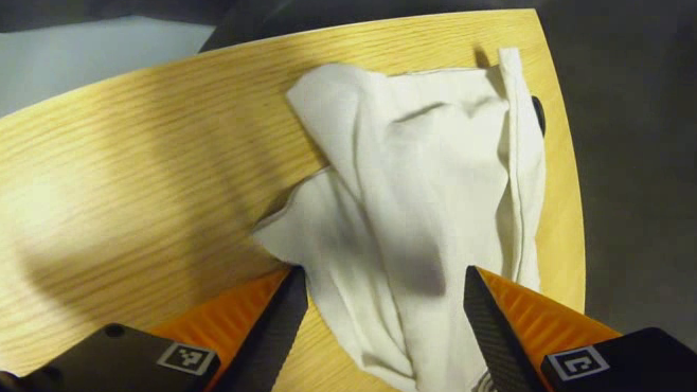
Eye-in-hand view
A straight line from the crumpled white cotton trousers near x=422, y=210 to the pale wood-grain table near x=113, y=191 would be 0.160m long.
Between the surface at x=140, y=295 and the surface at x=227, y=91, the nearer to the camera turns out to be the surface at x=140, y=295.
Looking through the camera, the crumpled white cotton trousers near x=422, y=210 is about 0.194m away.
